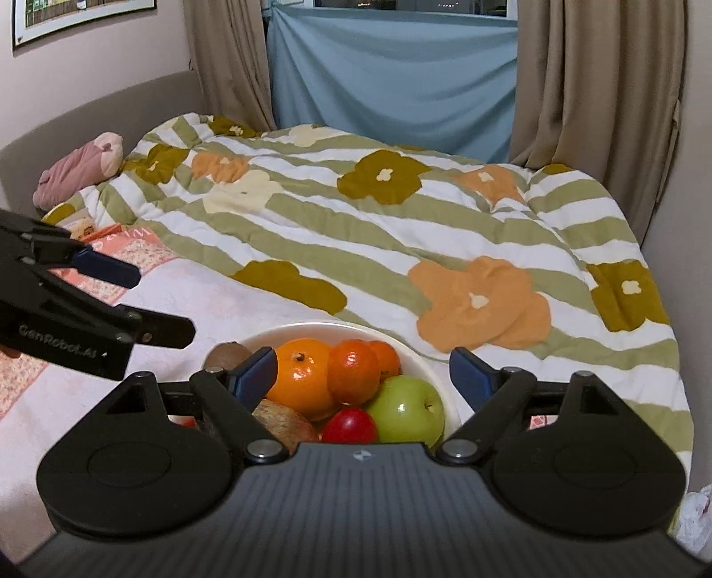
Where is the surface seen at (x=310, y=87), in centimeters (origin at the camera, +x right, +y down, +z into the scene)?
(-23.7, -88.5, 139.3)

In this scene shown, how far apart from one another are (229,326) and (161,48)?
1686mm

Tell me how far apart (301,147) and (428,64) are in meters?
0.627

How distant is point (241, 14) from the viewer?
3.555 feet

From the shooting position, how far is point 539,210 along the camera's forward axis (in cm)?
84.6

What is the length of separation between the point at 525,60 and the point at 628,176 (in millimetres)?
557

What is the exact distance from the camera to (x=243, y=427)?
6.5 centimetres

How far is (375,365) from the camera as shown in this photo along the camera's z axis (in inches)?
7.44

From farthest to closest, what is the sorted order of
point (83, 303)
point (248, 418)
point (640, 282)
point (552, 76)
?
1. point (552, 76)
2. point (640, 282)
3. point (83, 303)
4. point (248, 418)

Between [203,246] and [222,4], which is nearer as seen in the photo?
[203,246]

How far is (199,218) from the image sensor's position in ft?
2.787

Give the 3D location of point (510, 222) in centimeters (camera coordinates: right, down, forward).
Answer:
(33.7, -11.4, 69.1)

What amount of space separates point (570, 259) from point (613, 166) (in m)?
0.644

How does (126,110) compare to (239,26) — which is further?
(239,26)

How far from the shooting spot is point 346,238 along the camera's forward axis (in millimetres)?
729

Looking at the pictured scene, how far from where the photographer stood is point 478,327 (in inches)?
20.69

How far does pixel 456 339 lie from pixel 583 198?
60.1cm

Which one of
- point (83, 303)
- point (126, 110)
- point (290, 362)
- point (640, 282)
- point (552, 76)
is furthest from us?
point (126, 110)

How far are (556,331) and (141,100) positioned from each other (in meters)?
1.668

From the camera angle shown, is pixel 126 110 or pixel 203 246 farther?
pixel 126 110

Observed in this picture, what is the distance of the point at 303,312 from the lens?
341 millimetres

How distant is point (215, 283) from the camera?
0.358 metres

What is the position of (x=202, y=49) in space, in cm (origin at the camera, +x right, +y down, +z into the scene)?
(-80.3, -114.4, 126.4)
